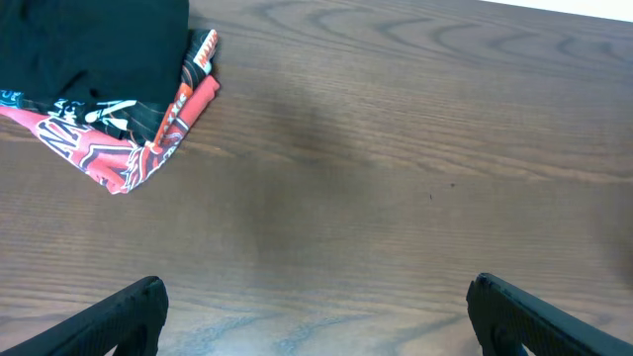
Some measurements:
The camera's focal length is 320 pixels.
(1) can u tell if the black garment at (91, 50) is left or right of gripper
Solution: left
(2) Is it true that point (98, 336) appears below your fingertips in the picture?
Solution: Yes.
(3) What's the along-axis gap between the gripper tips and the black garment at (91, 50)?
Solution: It's 265 mm.
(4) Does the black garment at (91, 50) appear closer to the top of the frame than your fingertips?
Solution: Yes.
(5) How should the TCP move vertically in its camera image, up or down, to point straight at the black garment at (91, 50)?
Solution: Camera frame says up.
